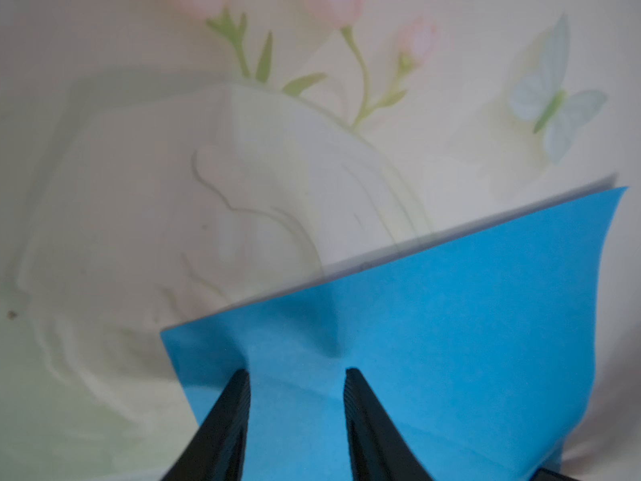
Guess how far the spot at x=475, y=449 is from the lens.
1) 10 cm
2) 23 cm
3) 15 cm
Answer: 3) 15 cm
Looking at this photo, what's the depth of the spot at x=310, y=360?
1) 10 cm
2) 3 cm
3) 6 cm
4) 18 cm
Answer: 1) 10 cm
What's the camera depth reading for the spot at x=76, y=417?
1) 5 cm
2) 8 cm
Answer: 2) 8 cm
